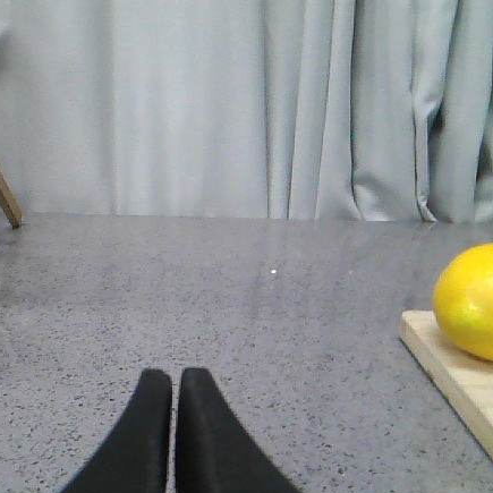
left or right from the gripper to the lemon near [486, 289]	right
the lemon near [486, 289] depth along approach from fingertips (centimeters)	18.4
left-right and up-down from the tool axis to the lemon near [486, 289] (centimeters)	right 17.4 and down 5.8
